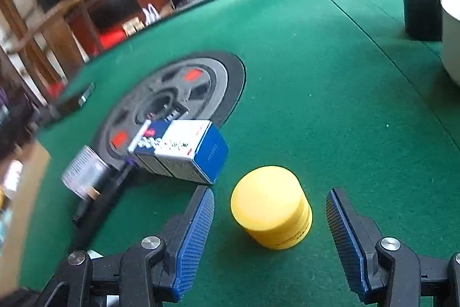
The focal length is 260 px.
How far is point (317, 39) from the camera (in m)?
0.291
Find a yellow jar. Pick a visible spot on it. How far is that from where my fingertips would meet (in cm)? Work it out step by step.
Where the fingertips would meet: at (270, 202), depth ≈ 12.9 cm
Yellow jar: at (271, 213), depth ≈ 12.7 cm
Ahead = object depth − fingertip depth = 12.7 − 12.9 = -0.2 cm
Right of the fingertips ≈ 0.0 cm
Down from the fingertips ≈ 0.5 cm
Straight-line distance = √(ahead² + right² + down²) = √((-0.2)² + 0.0² + 0.5²) = 0.5 cm
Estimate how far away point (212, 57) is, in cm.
34.0
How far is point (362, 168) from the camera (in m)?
0.163
